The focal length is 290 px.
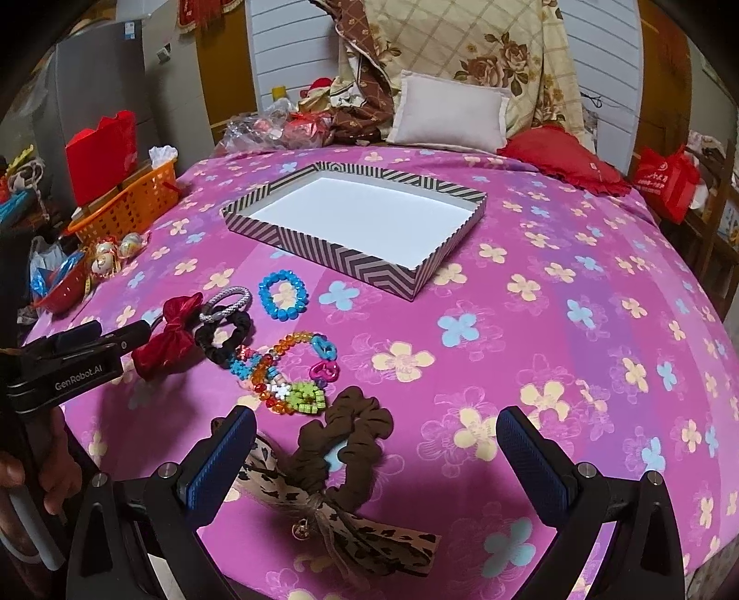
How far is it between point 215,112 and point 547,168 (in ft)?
5.058

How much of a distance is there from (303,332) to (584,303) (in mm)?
295

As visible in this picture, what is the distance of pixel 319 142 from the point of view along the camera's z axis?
0.812 meters

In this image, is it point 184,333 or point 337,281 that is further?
point 337,281

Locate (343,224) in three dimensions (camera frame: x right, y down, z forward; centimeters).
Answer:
(-3.9, -14.1, 36.8)

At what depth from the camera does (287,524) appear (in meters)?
0.141

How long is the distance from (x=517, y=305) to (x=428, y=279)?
3.72 inches

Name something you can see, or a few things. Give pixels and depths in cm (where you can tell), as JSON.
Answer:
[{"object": "brown scrunchie", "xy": [350, 429], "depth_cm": 16.5}, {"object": "black scrunchie", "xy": [224, 339]}, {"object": "silver hair tie", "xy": [227, 300]}, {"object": "blue bead bracelet", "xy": [283, 295]}, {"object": "bedspread", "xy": [530, 369], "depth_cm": 20.6}, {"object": "coloured bead chain", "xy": [287, 369]}]

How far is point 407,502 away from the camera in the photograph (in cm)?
14.9

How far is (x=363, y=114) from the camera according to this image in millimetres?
784

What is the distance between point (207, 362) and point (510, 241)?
0.379m

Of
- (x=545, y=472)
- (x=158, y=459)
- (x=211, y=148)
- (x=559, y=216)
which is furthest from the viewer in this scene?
(x=211, y=148)

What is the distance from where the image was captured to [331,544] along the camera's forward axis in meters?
0.116

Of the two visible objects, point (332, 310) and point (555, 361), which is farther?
point (332, 310)

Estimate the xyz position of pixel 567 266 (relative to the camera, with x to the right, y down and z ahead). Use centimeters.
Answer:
(25.1, -7.9, 29.7)

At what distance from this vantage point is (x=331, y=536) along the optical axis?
0.397 feet

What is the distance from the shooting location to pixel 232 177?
0.607m

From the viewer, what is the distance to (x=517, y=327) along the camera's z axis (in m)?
0.236
